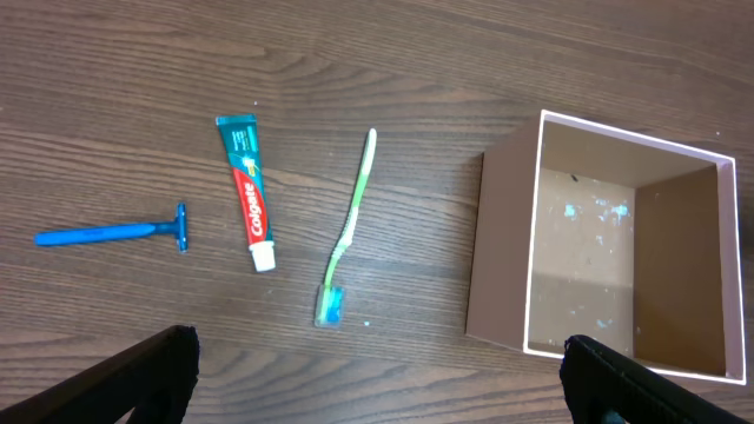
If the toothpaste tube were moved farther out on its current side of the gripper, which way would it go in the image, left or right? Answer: left
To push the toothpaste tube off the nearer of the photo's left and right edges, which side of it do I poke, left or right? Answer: right
